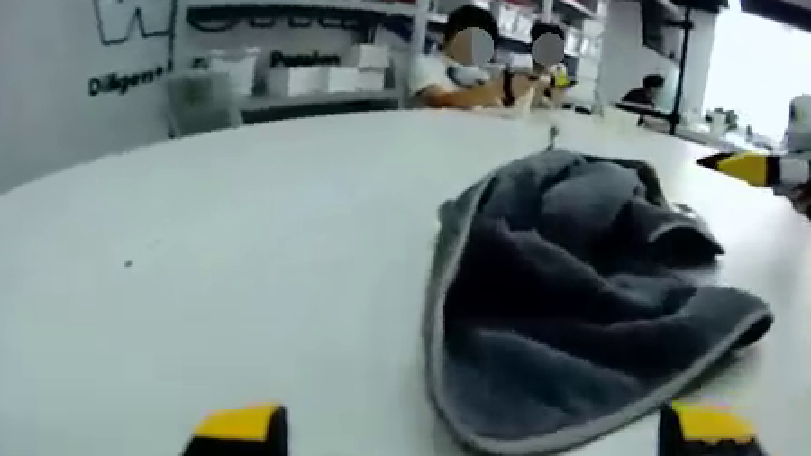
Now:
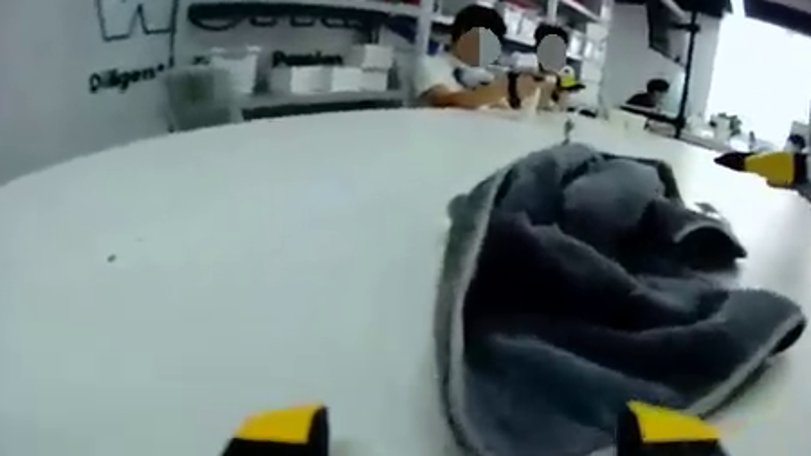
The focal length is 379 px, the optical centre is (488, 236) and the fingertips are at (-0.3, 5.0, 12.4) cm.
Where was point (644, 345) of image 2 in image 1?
[611, 337]
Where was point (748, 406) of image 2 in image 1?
[717, 395]
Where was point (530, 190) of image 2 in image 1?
[510, 197]
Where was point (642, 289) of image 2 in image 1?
[610, 287]
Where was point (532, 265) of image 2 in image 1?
[510, 268]
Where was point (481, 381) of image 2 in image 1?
[460, 367]
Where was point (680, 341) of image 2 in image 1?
[646, 334]
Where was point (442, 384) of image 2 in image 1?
[426, 372]
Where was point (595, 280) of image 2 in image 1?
[567, 279]
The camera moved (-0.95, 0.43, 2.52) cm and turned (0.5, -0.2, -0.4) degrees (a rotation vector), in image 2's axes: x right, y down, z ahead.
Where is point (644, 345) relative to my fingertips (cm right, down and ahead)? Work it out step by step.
Match in image 1: (611, 337)
Lens distortion: too large to triangulate
Depth by eye: about 17.6 cm
Right of the camera: about 7.9 cm
Down from the camera: about 5.5 cm
Offset = (right, down, depth) - fingertips = (7.9, 5.5, 17.6) - (-0.3, 5.0, 12.4) = (8.2, 0.5, 5.2) cm
Would closing now pinch that exact spot? no
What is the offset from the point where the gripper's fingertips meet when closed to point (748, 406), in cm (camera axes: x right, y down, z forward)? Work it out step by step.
Match in image 1: (717, 395)
Lens distortion: too large to triangulate
Depth by eye: about 15.4 cm
Right of the camera: about 14.1 cm
Down from the camera: about 9.2 cm
Offset = (right, down, depth) - fingertips = (14.1, 9.2, 15.4) - (-0.3, 5.0, 12.4) = (14.4, 4.2, 3.0) cm
Would closing now pinch that exact spot? no
